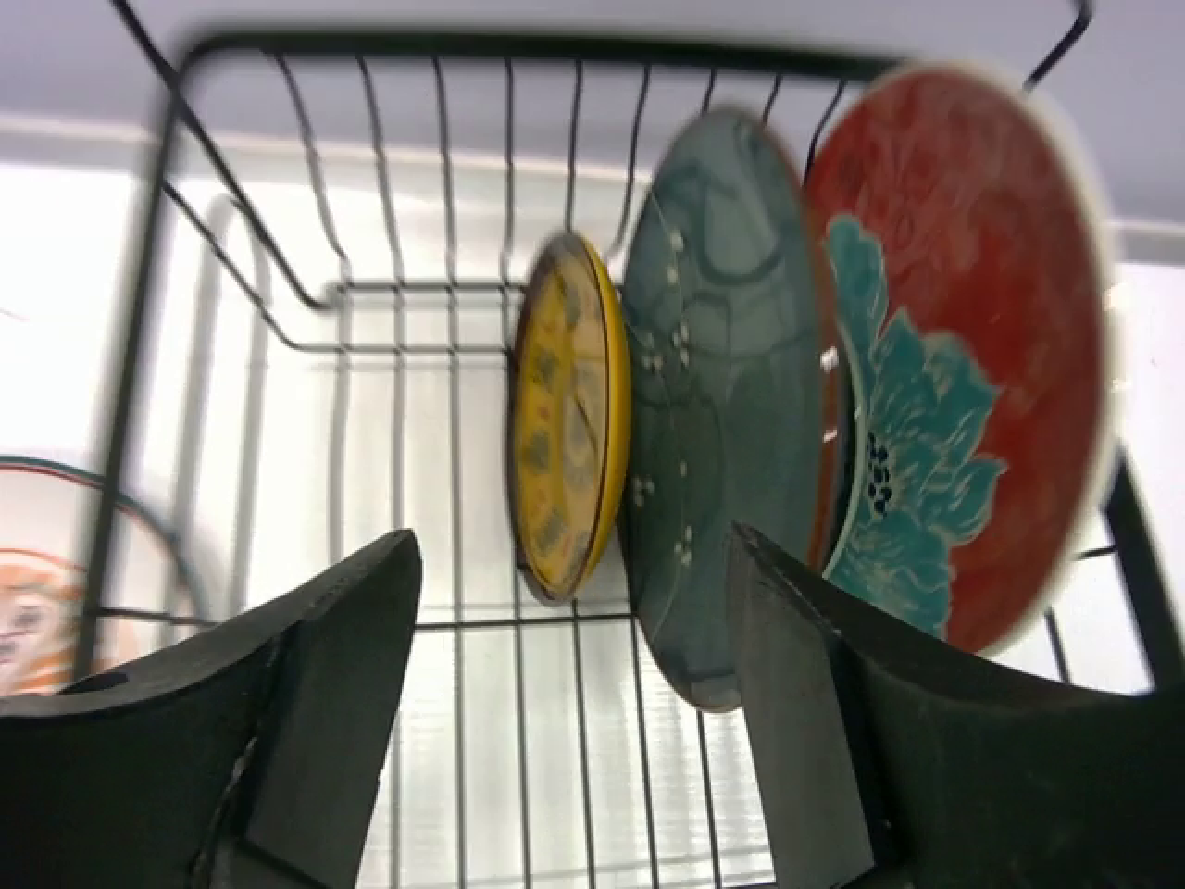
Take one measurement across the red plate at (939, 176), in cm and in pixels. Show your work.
Real span: about 17.9 cm
Opposite edges: (946, 65), (991, 648)
Span in the image = sqrt((991 - 946)^2 + (648 - 65)^2) = 585 px
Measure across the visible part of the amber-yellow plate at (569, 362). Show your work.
Real span: about 13.8 cm
Opposite edges: (563, 601), (574, 235)
Span in the image = sqrt((574 - 563)^2 + (601 - 235)^2) = 366 px
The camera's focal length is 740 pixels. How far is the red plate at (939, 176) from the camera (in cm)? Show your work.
Distance from the camera = focal length * real span / span in the image = 740 * 17.9 / 585 = 22.6 cm
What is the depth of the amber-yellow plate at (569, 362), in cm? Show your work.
Distance from the camera = focal length * real span / span in the image = 740 * 13.8 / 366 = 27.9 cm
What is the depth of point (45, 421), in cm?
33.9
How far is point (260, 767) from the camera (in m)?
0.081
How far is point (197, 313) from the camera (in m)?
0.366
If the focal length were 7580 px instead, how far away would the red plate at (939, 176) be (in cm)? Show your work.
Distance from the camera = focal length * real span / span in the image = 7580 * 17.9 / 585 = 231.9 cm
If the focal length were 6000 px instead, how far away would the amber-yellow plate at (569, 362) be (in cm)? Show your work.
Distance from the camera = focal length * real span / span in the image = 6000 * 13.8 / 366 = 226.2 cm
